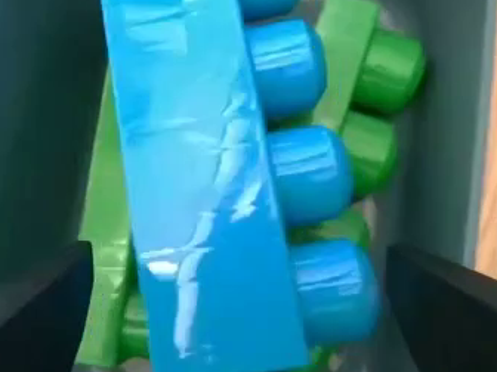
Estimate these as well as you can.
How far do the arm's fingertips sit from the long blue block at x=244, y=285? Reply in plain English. 0.5 centimetres from the fingertips.
